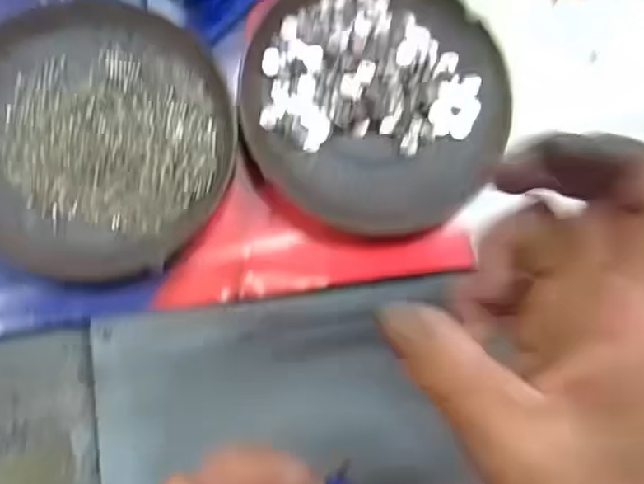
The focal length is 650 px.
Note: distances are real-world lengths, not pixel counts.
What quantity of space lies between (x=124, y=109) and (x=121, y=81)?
1.3cm

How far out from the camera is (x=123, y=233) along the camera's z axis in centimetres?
26.1

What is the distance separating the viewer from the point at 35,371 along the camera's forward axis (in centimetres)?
25.7

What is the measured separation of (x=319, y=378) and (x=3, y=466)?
0.435 ft

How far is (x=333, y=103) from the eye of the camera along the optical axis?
28.0 cm

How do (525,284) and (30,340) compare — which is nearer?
(525,284)

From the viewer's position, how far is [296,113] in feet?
0.911

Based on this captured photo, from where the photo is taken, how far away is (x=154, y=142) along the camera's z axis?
10.57 inches

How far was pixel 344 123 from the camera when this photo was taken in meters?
0.283

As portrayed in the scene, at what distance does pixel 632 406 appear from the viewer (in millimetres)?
180

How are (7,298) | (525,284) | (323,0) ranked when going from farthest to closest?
1. (323,0)
2. (7,298)
3. (525,284)

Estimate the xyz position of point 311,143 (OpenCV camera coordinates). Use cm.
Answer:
(-0.5, -4.2, 28.0)

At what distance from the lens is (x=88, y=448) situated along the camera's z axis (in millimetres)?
256

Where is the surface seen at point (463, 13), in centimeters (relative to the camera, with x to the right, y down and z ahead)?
(6.1, -10.0, 29.2)

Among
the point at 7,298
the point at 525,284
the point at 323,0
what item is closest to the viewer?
the point at 525,284

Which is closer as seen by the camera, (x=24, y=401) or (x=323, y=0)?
(x=24, y=401)

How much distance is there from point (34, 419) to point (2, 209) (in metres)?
0.087

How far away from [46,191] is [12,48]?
0.210ft

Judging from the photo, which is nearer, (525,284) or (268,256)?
(525,284)

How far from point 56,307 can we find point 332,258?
0.380 feet

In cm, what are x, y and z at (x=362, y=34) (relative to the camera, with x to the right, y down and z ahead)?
(1.7, -9.0, 28.4)

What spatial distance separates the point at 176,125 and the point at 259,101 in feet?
0.119

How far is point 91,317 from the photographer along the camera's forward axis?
0.843ft
